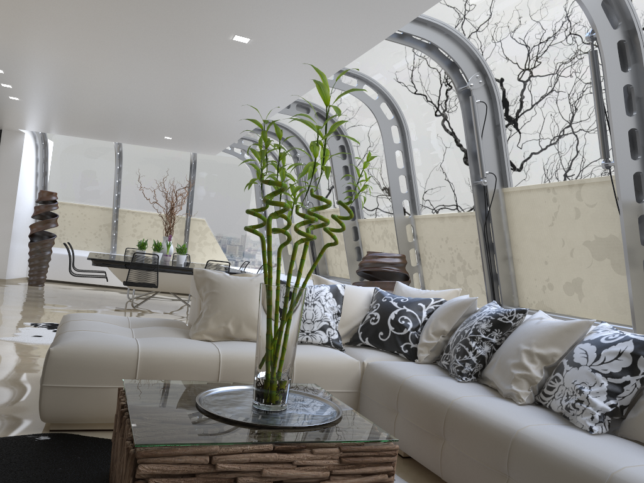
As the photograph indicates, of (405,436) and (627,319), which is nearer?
(405,436)

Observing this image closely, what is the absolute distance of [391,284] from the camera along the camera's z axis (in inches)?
220

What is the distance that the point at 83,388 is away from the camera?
2.95 m

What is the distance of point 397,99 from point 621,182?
3.18m

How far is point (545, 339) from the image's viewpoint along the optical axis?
9.13 feet

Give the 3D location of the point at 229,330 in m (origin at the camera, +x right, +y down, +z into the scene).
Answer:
(-0.60, 0.58, 3.63)

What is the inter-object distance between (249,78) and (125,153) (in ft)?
22.5

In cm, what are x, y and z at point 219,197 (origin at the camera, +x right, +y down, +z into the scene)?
(-227, -98, 1236)

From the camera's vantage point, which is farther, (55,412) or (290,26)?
(290,26)

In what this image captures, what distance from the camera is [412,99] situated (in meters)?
6.23

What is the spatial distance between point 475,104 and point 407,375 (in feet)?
9.31

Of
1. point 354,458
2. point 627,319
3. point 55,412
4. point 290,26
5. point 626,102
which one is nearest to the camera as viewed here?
point 354,458

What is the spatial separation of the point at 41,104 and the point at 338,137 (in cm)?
440

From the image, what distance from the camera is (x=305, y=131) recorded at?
353 inches

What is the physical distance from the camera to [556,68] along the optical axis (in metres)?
4.41

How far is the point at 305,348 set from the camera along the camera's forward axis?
363 cm

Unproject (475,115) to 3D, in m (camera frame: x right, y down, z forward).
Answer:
(1.38, -1.13, 5.01)

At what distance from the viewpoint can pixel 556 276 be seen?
4726mm

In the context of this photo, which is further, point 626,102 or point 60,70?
point 60,70

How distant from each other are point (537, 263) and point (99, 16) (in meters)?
4.31

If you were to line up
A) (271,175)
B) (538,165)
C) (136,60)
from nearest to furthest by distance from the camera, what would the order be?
(271,175), (538,165), (136,60)

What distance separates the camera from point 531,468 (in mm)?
2179

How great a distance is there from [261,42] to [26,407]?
132 inches
